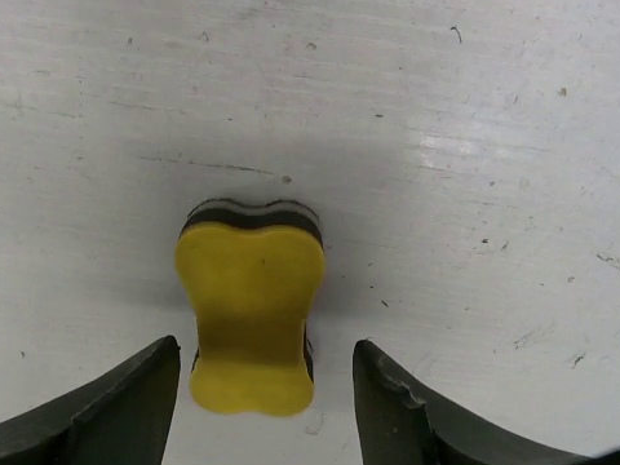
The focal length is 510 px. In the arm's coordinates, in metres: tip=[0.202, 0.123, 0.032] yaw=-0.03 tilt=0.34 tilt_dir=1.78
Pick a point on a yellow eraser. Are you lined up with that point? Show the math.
Yellow eraser: at (249, 317)
Where the gripper would land: (265, 346)
Error right in the picture: about -0.004 m
Error up in the picture: about 0.011 m
Picture right, in the arm's axes = (cos(yaw), sin(yaw)) = (cos(-0.03), sin(-0.03)) = (1.000, -0.030)
Picture up, in the arm's axes = (-sin(yaw), cos(yaw)) = (0.030, 1.000)
Move = error right * picture right + error up * picture up = -0.004 * (1.000, -0.030) + 0.011 * (0.030, 1.000) = (-0.004, 0.011) m
Target = tip + move = (0.202, 0.123) + (-0.004, 0.011) = (0.198, 0.134) m
Length of the move = sqrt((-0.004)^2 + 0.011^2) = 0.012 m
Lined up (within 0.02 m)? 0.012 < 0.02, so yes
